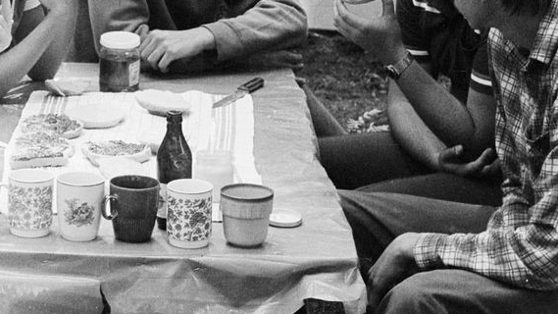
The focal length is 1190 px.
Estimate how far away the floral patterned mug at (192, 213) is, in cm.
227.0
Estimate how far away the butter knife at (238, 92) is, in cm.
341.9
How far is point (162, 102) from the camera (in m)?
3.152
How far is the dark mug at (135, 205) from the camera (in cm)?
229.5
